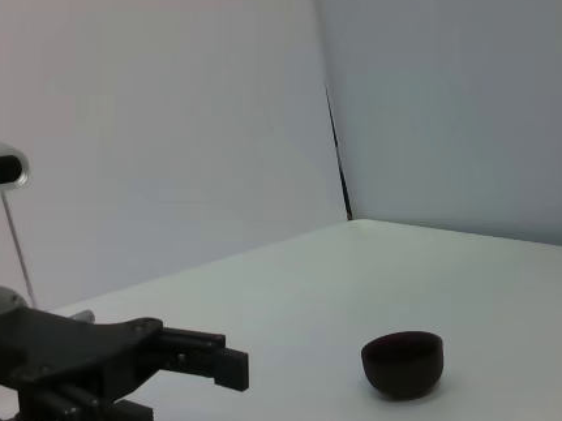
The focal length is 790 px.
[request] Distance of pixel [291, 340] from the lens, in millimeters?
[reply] 618 mm.
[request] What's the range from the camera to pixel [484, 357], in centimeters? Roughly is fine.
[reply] 51 cm.
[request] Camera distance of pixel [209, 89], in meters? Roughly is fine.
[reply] 0.93 m.
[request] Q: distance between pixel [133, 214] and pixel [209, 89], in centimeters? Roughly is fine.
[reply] 17 cm.
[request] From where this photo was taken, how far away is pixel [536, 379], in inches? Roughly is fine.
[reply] 18 in.
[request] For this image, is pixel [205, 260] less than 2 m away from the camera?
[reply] Yes.
